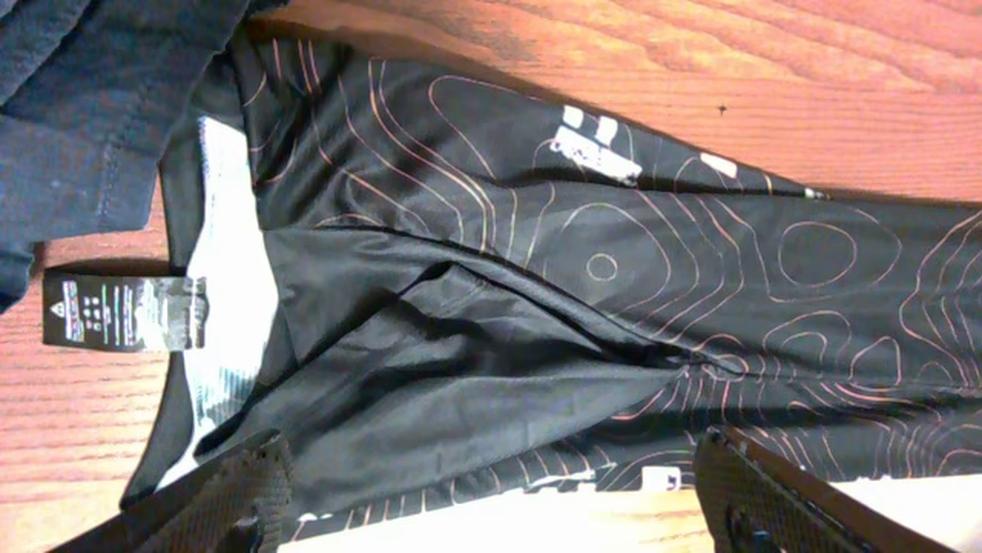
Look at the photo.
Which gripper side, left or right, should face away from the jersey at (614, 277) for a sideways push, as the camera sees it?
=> left
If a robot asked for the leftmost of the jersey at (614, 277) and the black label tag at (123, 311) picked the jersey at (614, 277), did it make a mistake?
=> yes
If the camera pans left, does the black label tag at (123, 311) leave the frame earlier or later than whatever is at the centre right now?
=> later
